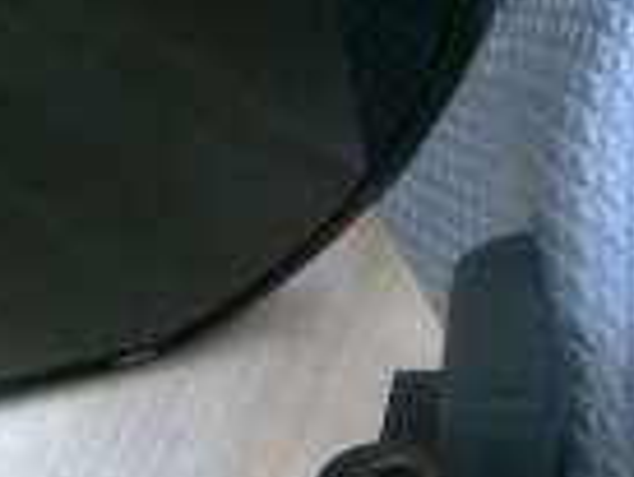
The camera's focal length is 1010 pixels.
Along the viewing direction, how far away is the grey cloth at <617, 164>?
8.5 cm

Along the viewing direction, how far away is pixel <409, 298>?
17.4 cm

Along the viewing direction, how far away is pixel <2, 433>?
16.6 cm

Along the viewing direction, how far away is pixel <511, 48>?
9.2 cm

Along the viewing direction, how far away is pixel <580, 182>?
8.6 cm

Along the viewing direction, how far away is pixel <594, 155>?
8.5 cm

